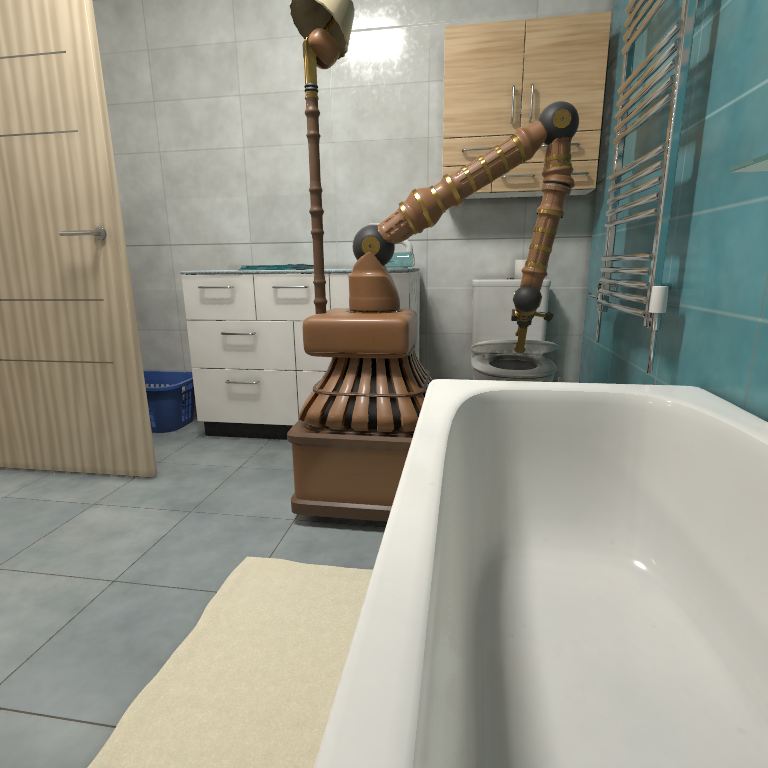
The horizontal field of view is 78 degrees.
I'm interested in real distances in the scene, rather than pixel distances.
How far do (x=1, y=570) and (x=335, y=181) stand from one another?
2170mm

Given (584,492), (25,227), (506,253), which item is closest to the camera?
(584,492)

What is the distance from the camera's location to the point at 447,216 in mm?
2484

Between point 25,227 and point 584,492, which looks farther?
point 25,227

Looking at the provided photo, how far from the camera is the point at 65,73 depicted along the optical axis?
1665 millimetres

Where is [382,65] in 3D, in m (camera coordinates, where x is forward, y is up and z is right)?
(2.363, 1.586, -0.007)

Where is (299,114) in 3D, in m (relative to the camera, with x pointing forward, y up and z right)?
(2.481, 1.409, -0.442)

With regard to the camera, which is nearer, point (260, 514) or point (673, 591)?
point (673, 591)

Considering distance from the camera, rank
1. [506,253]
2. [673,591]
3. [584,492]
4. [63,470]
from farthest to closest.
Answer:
[506,253] > [63,470] > [584,492] > [673,591]

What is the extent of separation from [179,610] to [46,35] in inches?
76.80

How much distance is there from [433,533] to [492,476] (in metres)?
0.724

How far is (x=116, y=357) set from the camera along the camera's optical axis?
190.5 cm

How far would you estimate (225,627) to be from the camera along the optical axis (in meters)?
1.175

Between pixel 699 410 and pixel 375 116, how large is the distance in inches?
82.86

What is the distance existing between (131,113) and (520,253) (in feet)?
7.425

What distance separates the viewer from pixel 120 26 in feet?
8.268

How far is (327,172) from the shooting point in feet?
8.295

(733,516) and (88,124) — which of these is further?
(88,124)

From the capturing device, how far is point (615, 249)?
6.621 ft

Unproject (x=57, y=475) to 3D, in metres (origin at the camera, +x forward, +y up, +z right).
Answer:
(2.066, -0.398, -1.422)

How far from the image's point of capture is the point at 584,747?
75.5 centimetres

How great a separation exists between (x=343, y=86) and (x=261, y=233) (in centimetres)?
86.2

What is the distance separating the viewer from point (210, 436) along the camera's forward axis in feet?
8.270
